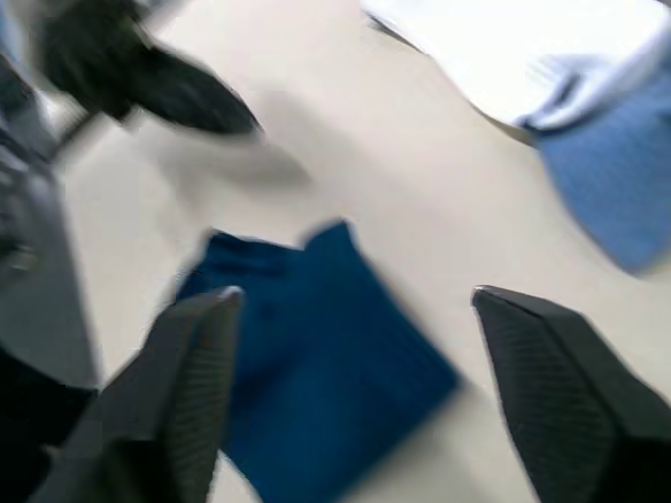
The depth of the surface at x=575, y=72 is 0.208 meters.
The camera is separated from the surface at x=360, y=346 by 0.176 meters.
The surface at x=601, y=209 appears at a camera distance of 0.169 meters.
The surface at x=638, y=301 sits 0.161 meters from the camera.
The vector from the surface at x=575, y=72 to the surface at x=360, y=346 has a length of 0.158 meters.
